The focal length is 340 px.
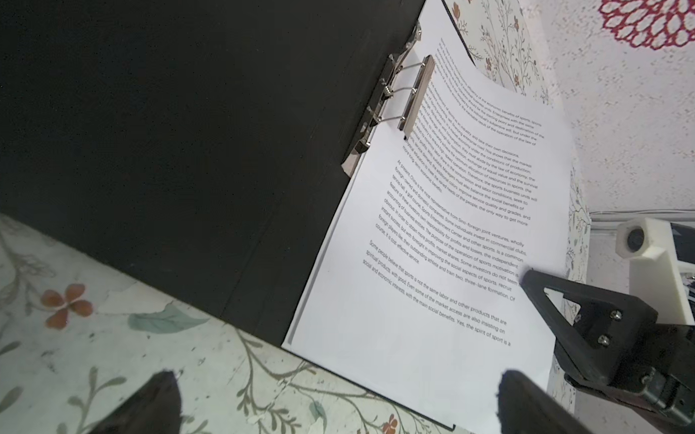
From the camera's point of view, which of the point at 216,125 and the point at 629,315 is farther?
the point at 629,315

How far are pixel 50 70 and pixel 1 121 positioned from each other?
0.071ft

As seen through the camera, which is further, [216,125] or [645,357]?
[645,357]

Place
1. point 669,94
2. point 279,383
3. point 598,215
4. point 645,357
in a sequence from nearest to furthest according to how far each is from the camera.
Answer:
1. point 279,383
2. point 645,357
3. point 669,94
4. point 598,215

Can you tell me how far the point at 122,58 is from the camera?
124 mm

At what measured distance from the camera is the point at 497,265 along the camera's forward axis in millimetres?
295

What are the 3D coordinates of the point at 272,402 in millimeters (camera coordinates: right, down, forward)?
(-39, 88, 176)

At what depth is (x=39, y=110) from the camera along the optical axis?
0.356 feet

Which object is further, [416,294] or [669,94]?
[669,94]

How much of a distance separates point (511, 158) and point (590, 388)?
0.194 m

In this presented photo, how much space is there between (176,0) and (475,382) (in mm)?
308

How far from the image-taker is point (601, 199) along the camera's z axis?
29.04 inches

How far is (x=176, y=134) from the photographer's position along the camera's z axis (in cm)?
13.9

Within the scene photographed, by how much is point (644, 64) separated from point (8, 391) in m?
0.730

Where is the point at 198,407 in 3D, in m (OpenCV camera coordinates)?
(-0.065, 0.077, 0.150)

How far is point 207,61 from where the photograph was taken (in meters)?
0.147

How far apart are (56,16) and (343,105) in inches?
5.36

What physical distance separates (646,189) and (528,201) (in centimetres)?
54.6

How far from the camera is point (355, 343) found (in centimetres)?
21.6

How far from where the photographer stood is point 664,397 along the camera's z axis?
215mm

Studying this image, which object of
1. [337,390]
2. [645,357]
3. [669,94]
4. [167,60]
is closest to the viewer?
[167,60]

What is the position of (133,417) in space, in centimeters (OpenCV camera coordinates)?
(-4.8, 4.2, 7.7)

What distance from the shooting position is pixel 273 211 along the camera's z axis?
17.2cm
